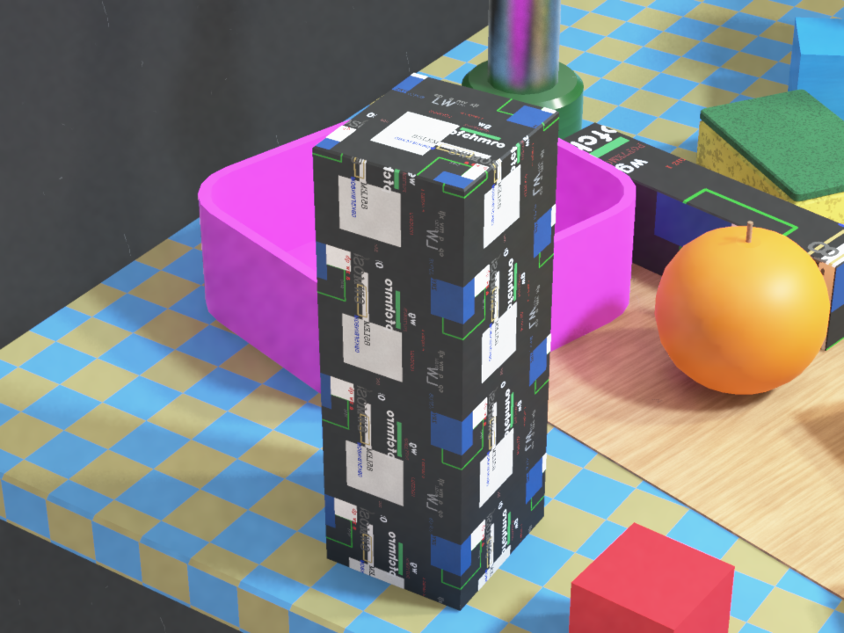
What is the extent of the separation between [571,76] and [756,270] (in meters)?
0.29

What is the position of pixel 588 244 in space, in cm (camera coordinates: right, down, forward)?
(8.0, -3.5, 99.2)

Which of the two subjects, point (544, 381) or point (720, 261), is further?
point (720, 261)

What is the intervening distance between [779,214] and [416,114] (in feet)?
0.97

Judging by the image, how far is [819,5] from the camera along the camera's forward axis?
1.35 metres

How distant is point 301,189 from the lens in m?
1.07

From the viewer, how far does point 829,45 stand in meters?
1.17

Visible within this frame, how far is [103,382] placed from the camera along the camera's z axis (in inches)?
38.94

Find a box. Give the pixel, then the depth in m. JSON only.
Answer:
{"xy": [435, 332], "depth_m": 0.780}

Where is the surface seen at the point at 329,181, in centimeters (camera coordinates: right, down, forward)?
(-3.5, -5.1, 77.2)

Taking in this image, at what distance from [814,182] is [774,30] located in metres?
0.27

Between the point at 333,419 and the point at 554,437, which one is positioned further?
the point at 554,437

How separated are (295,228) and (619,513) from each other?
269 millimetres

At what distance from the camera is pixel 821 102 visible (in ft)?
3.86

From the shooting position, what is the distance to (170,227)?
1342 millimetres

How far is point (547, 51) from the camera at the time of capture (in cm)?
115.9

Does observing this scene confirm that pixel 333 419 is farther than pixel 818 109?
No

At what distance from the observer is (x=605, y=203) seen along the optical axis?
1.04 m
